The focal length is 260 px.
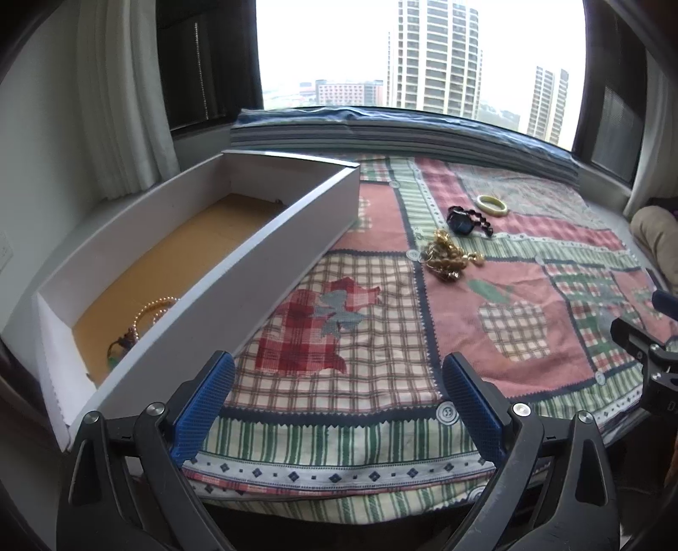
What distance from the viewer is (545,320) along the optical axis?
0.899ft

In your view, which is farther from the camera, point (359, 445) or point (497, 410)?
point (359, 445)

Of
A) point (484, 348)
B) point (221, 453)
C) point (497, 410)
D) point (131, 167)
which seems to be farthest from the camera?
point (131, 167)

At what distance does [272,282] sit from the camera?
0.28 meters

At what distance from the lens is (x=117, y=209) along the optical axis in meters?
0.59

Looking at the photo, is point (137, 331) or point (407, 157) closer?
point (137, 331)

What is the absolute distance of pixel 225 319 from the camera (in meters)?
0.23

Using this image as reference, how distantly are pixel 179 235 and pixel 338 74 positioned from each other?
2.321ft

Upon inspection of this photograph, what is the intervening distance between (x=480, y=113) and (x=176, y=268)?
3.312 feet

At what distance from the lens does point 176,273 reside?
1.154 feet

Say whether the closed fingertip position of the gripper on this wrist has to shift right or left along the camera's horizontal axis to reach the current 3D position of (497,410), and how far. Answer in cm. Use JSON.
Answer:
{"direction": "right", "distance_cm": 5.1}

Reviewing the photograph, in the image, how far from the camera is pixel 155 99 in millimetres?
510

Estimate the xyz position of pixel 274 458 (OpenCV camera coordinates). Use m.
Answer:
(-0.053, 0.151, 0.181)

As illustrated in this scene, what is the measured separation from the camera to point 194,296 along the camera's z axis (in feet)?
0.62

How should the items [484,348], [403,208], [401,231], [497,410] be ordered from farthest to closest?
1. [403,208]
2. [401,231]
3. [484,348]
4. [497,410]

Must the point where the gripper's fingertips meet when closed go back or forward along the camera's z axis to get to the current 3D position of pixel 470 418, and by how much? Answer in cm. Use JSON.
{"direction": "back", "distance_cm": 5.4}

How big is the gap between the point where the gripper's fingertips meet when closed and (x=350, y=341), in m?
0.14

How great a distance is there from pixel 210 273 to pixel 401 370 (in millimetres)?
201

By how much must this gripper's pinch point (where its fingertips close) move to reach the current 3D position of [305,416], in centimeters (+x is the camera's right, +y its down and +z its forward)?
(-2.8, 8.5, 7.8)

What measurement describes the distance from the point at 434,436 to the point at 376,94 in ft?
3.01

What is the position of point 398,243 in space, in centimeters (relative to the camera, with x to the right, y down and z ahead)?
(9.5, -5.8, 39.5)

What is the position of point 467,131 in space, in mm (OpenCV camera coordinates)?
(384, -439, 611)

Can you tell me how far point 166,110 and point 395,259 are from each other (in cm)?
101.7

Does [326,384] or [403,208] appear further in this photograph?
[403,208]

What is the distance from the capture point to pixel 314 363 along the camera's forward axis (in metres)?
0.26

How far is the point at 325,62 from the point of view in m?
0.64

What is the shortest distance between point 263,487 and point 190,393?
15.4cm
